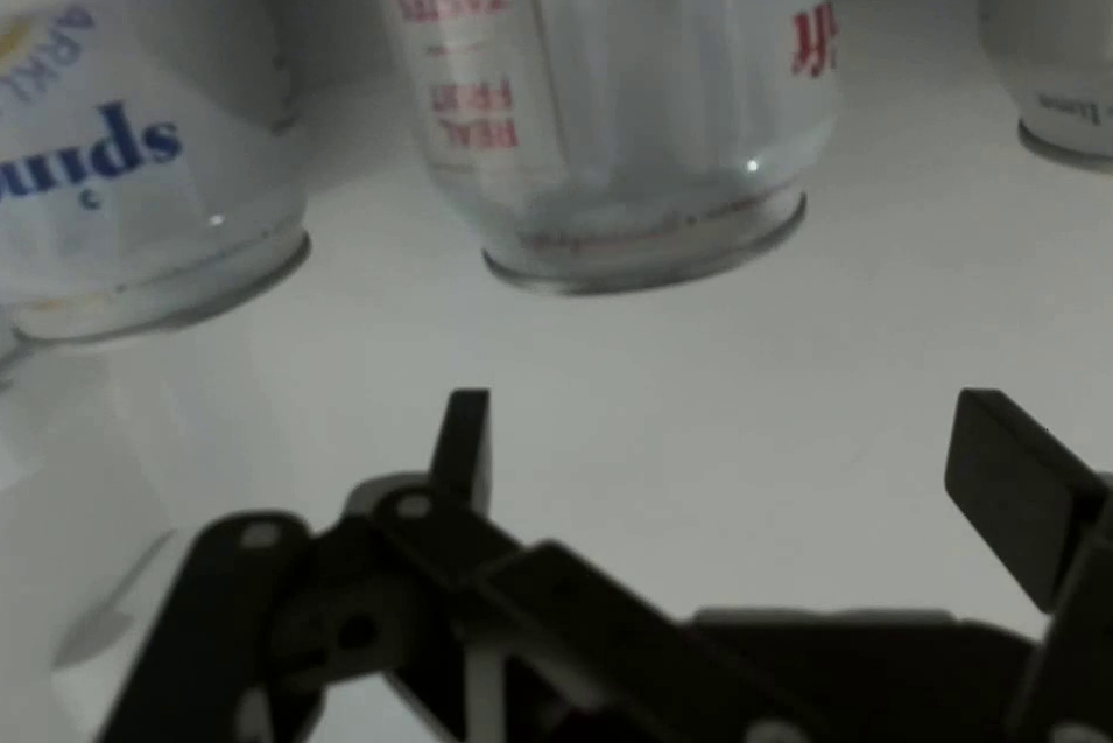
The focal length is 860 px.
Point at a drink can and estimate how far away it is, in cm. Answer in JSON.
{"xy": [615, 29], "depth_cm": 10.0}
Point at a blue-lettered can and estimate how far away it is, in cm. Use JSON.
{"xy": [77, 138], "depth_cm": 11.9}
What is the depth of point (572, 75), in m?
0.103
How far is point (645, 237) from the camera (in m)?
0.114
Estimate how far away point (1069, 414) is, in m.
0.204
